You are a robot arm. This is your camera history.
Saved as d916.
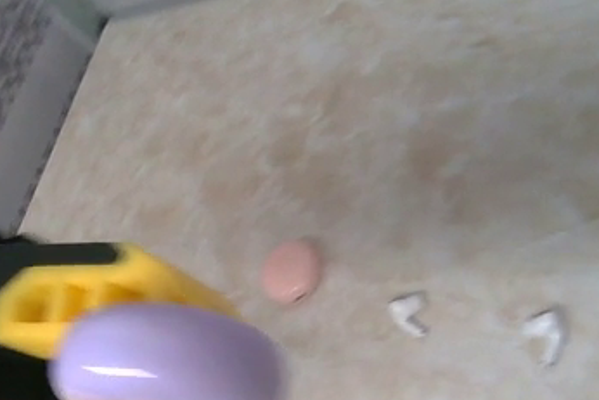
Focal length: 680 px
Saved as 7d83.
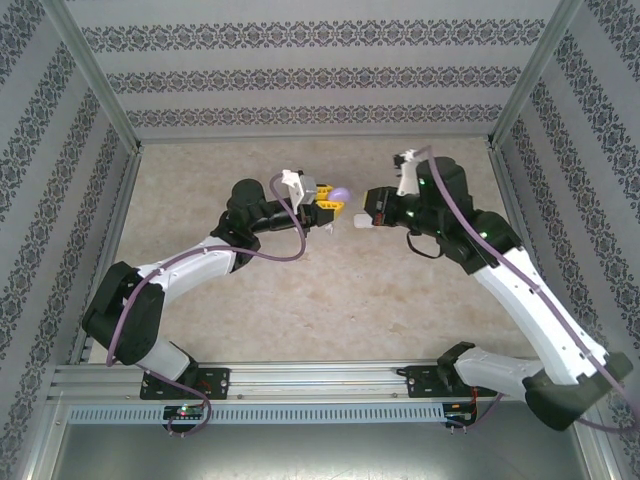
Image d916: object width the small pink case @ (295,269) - 0.048 m
